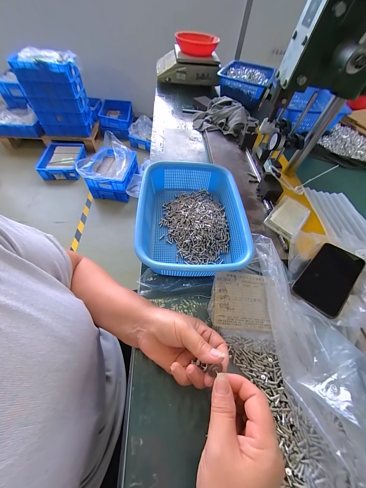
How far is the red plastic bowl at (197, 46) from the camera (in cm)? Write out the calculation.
Edges: (174, 36), (219, 41)
Real size ≈ 21.5 cm
Size in the image = √((219 - 174)² + (41 - 36)²) = 45 px
Focal length ≈ 180 px
Distance = focal length × real size / size in the image = 180 × 21.5 / 45 = 86.0 cm
